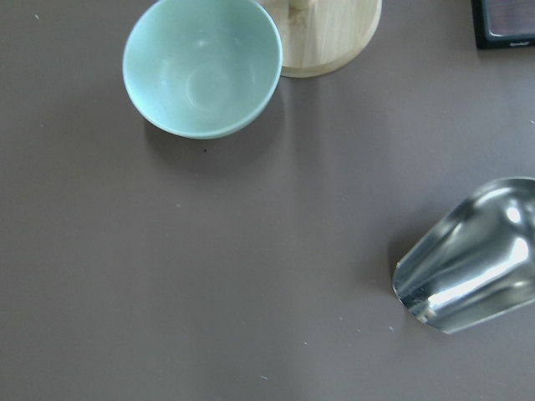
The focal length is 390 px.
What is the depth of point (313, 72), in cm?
36.5
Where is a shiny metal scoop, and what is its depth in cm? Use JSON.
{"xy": [469, 271], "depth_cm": 31.3}
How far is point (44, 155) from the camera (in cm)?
38.0
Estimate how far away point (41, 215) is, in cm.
37.3
